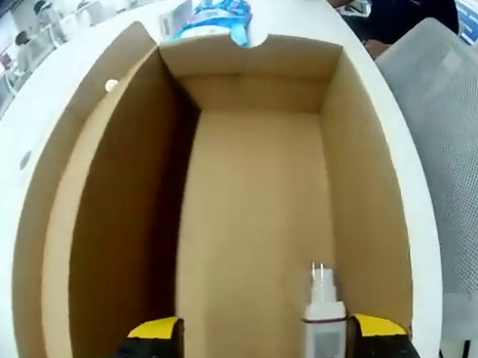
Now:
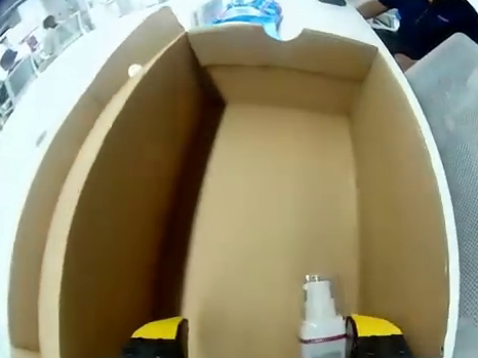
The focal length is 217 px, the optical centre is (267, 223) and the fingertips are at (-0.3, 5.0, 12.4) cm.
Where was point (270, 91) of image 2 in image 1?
[241, 96]
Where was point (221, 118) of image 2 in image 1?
[197, 125]
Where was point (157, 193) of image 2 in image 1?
[144, 202]
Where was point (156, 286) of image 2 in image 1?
[151, 291]
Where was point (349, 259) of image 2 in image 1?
[326, 251]
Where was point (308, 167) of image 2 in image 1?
[282, 167]
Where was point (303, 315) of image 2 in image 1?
[308, 299]
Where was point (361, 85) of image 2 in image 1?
[329, 84]
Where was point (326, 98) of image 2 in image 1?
[296, 99]
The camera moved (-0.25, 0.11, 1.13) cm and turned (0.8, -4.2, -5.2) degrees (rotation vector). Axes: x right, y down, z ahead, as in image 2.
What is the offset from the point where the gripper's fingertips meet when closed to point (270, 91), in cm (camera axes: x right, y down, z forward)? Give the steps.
Match in image 1: (241, 96)
Lens distortion: too large to triangulate
Depth ≈ 17.5 cm
Right of the camera ≈ 0.3 cm
Down from the camera ≈ -12.3 cm
Offset = (right, down, depth) − fingertips = (0.3, -12.3, 17.5) − (-0.3, 5.0, 12.4) = (0.6, -17.3, 5.1) cm
Between the fingers? no
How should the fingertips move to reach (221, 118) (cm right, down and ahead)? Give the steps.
Match in image 1: (197, 125)
Lens distortion: too large to triangulate
Depth ≈ 18.7 cm
Right of the camera ≈ -4.5 cm
Down from the camera ≈ -10.1 cm
Offset = (right, down, depth) − fingertips = (-4.5, -10.1, 18.7) − (-0.3, 5.0, 12.4) = (-4.2, -15.1, 6.3) cm
Between the fingers? no
